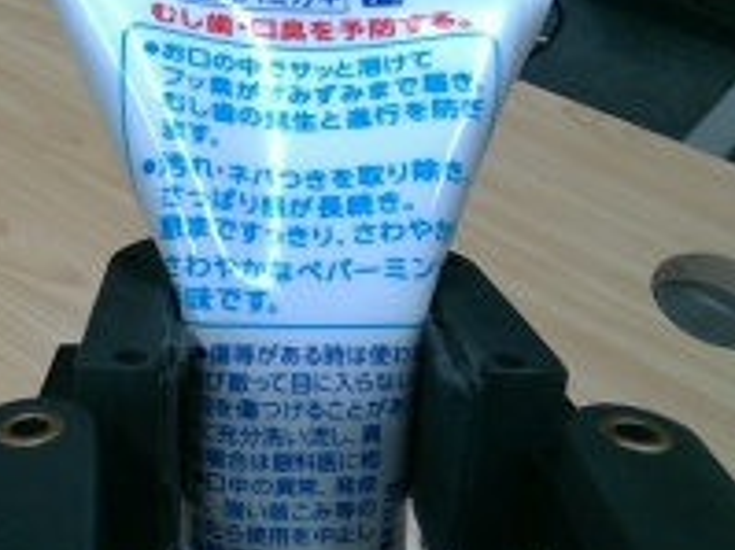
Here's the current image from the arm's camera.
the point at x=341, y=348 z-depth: 8.6 cm.
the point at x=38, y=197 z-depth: 35.3 cm.
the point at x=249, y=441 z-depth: 8.5 cm.
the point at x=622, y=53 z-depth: 162.8 cm.
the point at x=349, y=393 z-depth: 8.7 cm.
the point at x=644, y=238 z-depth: 36.5 cm.
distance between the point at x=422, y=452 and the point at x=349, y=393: 1.1 cm.
